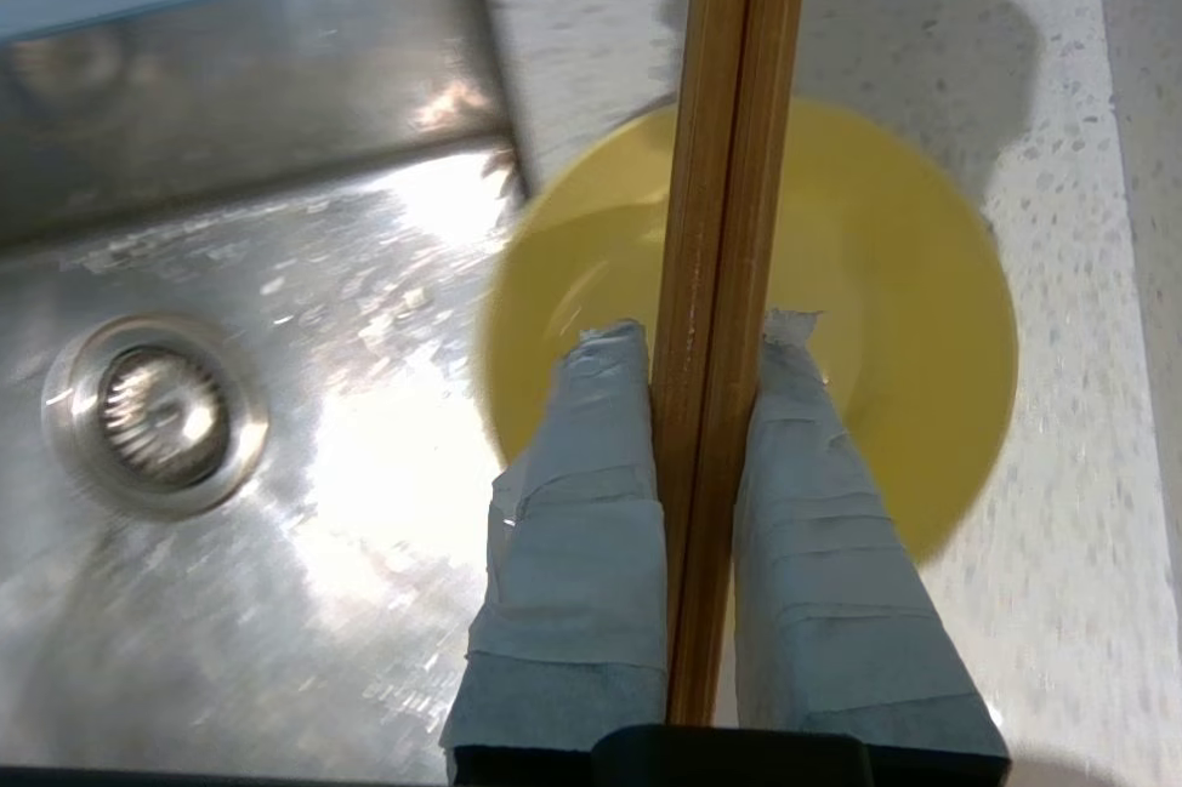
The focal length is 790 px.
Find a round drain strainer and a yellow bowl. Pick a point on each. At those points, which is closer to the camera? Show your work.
Round drain strainer: at (153, 401), depth ≈ 45.2 cm
Yellow bowl: at (886, 256), depth ≈ 21.7 cm
Depths: 21.7 < 45.2
Closer: yellow bowl
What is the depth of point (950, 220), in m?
0.203
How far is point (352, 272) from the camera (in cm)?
44.3
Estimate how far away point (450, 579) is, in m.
0.467
